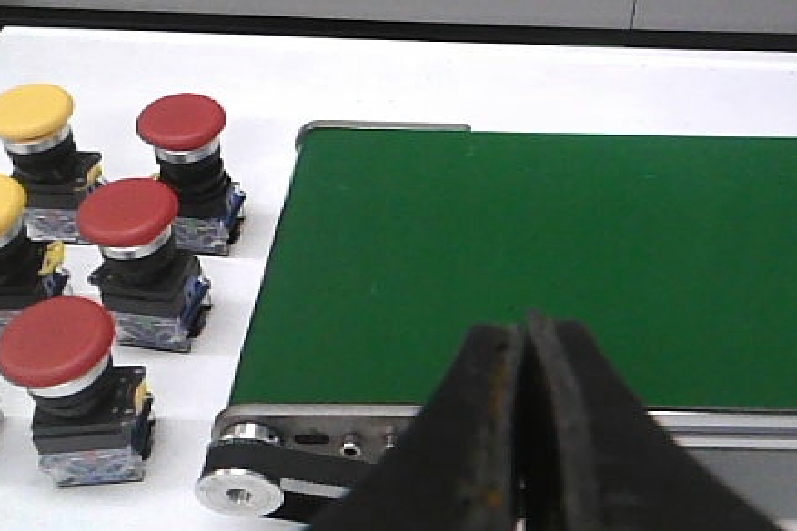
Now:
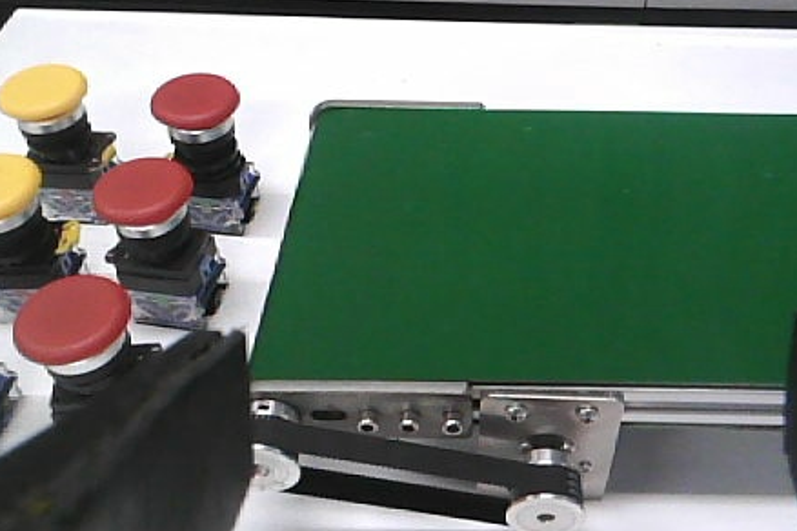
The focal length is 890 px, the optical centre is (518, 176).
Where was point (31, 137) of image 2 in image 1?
[16, 157]
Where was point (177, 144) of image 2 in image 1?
[163, 164]
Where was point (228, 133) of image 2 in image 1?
[214, 154]
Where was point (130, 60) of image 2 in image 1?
[116, 79]
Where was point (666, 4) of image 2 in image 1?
[652, 26]
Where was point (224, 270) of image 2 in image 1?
[209, 291]
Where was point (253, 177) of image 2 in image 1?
[239, 197]
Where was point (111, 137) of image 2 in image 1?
[97, 157]
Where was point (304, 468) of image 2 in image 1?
[287, 492]
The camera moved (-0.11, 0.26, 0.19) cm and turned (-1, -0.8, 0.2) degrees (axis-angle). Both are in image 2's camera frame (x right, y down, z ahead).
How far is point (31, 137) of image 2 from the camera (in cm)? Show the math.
In image 1: (16, 157)
Lens distortion: small
With the camera's turn undone = (16, 157) rotated by (1, 0.8, -0.2) degrees = (32, 143)
Disparity in y = 143 − 137 = 6 px, too small to triangulate
Depth by eye ≈ 40.7 cm
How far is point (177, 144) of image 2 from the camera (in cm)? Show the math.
In image 1: (163, 164)
Lens distortion: small
With the camera's turn undone = (163, 164) rotated by (1, 0.8, -0.2) degrees = (177, 150)
Disparity in y = 150 − 144 = 6 px, too small to triangulate
Depth by eye ≈ 40.5 cm
